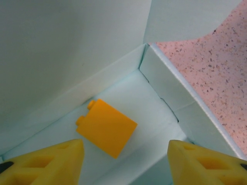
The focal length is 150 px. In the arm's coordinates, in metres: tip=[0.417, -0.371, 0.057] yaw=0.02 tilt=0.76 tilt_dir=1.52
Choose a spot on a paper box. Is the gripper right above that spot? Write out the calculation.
Paper box: pixel (166, 83)
Spot straight below the gripper: (123, 145)
Error right in the picture ≈ 0.033 m
Error up in the picture ≈ 0.047 m
Picture right, in the arm's axes = (cos(yaw), sin(yaw)) = (cos(0.02), sin(0.02)) = (1.000, 0.020)
Picture up, in the arm's axes = (-sin(yaw), cos(yaw)) = (-0.020, 1.000)
Move = error right · picture right + error up · picture up = 0.033 · (1.000, 0.020) + 0.047 · (-0.020, 1.000) = (0.032, 0.048) m
New position = tip + move = (0.417, -0.371) + (0.032, 0.048) = (0.449, -0.323) m
Distance to move = √(0.032² + 0.048²) = 0.058 m
Lined up (within 0.02 m)? 0.058 ≥ 0.02, so no
